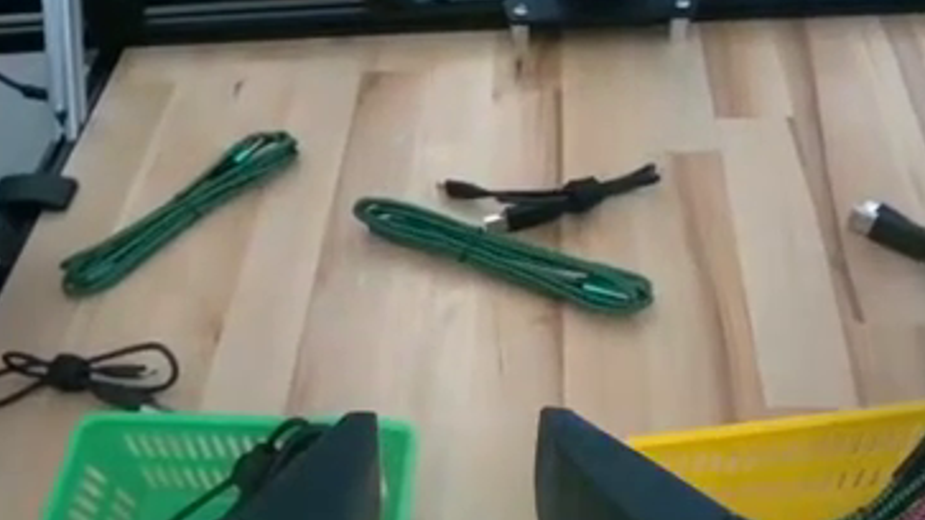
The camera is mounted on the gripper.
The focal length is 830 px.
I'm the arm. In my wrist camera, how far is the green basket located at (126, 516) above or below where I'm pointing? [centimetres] down: 16.9
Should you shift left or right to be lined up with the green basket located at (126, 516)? left
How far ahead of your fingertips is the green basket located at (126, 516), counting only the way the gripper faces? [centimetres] 22.5
